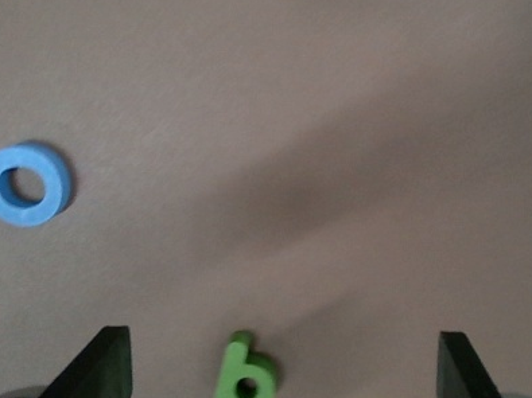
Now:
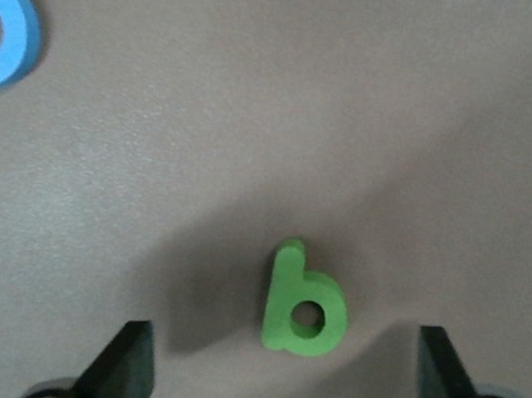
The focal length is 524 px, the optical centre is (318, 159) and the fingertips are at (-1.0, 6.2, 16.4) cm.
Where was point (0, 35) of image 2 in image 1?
[43, 189]
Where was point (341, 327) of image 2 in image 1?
[270, 397]
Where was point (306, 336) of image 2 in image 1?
out of view
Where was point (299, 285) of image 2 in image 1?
[242, 367]
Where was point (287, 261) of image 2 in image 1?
[234, 351]
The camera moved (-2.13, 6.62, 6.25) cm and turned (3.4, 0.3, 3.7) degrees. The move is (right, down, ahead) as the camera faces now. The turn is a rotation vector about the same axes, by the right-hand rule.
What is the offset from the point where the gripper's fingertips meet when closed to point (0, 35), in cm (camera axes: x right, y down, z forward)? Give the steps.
Same point in image 1: (43, 189)
Lens distortion: small
Without the rotation = (43, 189) rotated by (-3.4, -0.3, -3.7) degrees = (41, 238)
Shift in y = 238 − 35 = 203 px
Pixels from centre = 238 − 159 = 79 px
Depth = (focal length × move down − pixels from centre × move ahead) / shift = (524 × 6.62 − 79 × 6.25) / 203 = (3468.88 − 493.75) / 203 = 2975.13 / 203 = 14.7 cm
Right of the camera = (x − centre x) × depth / focal length = (0 − 318) × 14.7 / 524 = -8.9 cm
Down from the camera = (y − centre y) × depth / focal length = (35 − 159) × 14.7 / 524 = -3.5 cm
Offset = (right, down, depth) − fingertips = (-8.9, -3.5, 14.7) − (-1.0, 6.2, 16.4) = (-7.9, -9.7, -1.7) cm
Between the fingers? no
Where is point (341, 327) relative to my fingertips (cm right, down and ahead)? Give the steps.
Same point in image 1: (270, 397)
Lens distortion: small
Without the rotation = (270, 397) rotated by (-3.4, -0.3, -3.7) degrees = (283, 438)
Shift in y = 438 − 327 = 111 px
Pixels from centre = 438 − 159 = 279 px
Depth = (focal length × move down − pixels from centre × move ahead) / shift = (524 × 6.62 − 279 × 6.25) / 111 = (3468.88 − 1743.75) / 111 = 1725.13 / 111 = 15.5 cm
Right of the camera = (x − centre x) × depth / focal length = (341 − 318) × 15.5 / 524 = 0.7 cm
Down from the camera = (y − centre y) × depth / focal length = (327 − 159) × 15.5 / 524 = 5.0 cm
Offset = (right, down, depth) − fingertips = (0.7, 5.0, 15.5) − (-1.0, 6.2, 16.4) = (1.7, -1.2, -0.9) cm
Between the fingers? maybe
